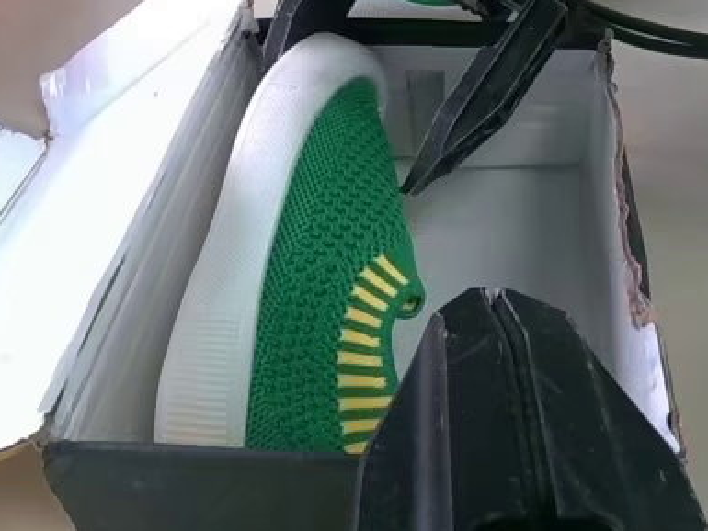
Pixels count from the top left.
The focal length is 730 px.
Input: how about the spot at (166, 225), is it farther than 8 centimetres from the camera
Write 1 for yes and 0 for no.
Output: 1
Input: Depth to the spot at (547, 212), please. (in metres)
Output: 0.255 metres
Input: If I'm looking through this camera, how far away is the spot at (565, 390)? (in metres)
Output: 0.068 metres
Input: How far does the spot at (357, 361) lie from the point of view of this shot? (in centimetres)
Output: 18.4 centimetres
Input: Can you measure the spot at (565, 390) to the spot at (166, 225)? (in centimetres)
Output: 15.2 centimetres
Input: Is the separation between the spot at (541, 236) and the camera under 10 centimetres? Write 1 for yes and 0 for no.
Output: 0
